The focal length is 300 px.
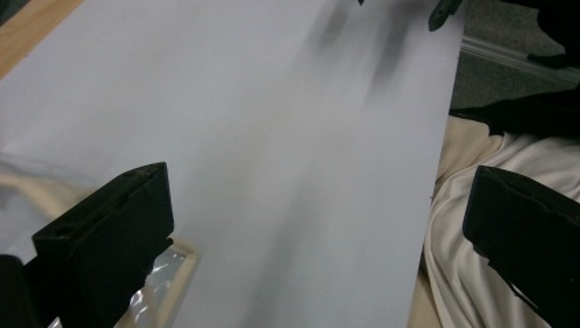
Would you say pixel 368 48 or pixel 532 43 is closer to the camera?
pixel 368 48

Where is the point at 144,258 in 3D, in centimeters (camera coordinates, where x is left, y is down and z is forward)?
(3.8, 2.4, 7.6)

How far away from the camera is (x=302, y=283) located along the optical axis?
0.26 m

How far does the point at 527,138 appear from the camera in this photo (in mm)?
390

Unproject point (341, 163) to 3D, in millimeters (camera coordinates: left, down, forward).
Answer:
(-53, -1, 311)

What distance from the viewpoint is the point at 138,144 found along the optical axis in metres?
0.31

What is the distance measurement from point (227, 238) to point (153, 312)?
0.272 ft

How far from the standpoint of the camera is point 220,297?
25.3 centimetres

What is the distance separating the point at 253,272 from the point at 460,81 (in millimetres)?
1212

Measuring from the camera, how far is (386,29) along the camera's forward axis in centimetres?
39.8

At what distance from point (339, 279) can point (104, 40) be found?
1.314ft

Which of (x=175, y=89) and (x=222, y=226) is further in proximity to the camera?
(x=175, y=89)

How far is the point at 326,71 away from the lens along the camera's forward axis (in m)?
0.36

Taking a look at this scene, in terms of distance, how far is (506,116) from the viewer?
406 mm

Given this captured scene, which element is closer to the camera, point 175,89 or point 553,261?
point 553,261

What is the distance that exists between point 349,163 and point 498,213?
0.23 meters

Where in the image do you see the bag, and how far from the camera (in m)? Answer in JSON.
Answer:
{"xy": [162, 272], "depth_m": 0.258}

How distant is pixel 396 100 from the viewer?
13.70 inches
